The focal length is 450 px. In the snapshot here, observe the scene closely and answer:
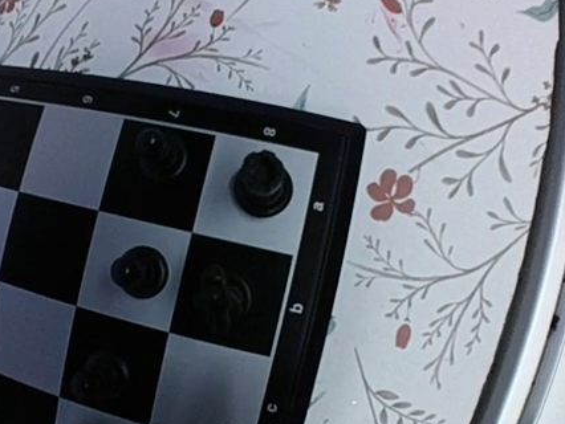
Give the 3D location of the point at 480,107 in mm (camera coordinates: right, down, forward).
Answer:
(78, -40, 162)

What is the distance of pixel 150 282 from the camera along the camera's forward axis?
0.13m

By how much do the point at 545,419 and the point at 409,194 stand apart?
0.349 ft

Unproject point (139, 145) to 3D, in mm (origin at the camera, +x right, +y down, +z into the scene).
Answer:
(-43, -21, 132)

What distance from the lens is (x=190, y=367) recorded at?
129 mm

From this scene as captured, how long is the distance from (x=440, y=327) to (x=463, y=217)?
40 millimetres

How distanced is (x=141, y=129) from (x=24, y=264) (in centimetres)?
6.0

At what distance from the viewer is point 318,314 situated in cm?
13.3

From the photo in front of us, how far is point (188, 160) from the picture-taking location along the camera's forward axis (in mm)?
139

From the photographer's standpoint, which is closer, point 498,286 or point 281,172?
point 281,172

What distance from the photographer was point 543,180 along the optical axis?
0.16 meters

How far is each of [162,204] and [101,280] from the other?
31mm

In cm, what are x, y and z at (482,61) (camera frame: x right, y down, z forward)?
(8.2, -6.1, 16.6)

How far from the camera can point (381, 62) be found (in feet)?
0.54

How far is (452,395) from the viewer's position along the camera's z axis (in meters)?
0.15

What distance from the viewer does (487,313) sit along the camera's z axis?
5.96 inches

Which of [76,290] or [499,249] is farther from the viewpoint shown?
[499,249]

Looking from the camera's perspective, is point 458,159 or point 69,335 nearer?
point 69,335

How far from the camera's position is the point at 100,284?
13.2cm

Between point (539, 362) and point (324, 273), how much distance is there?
0.10 m

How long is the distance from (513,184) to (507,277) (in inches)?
1.38
